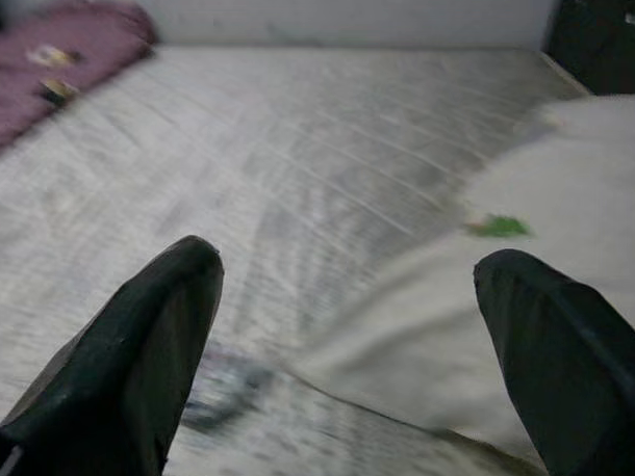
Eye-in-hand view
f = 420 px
Question: What's the depth to point 412,191?
A. 123.3 cm B. 65.6 cm
Answer: B. 65.6 cm

Question: What's the depth to point 248,131?
A. 52.9 cm B. 33.5 cm C. 132.1 cm D. 83.6 cm
Answer: D. 83.6 cm

Question: What's the depth to point 445,169?
A. 70.7 cm B. 15.8 cm C. 33.4 cm
Answer: A. 70.7 cm

